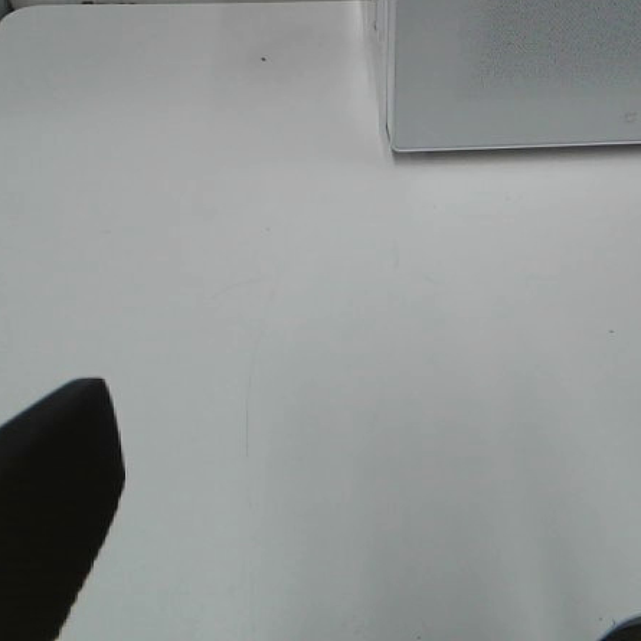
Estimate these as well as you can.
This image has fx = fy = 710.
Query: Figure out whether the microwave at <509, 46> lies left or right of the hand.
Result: right
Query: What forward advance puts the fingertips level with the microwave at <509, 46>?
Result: 0.398 m
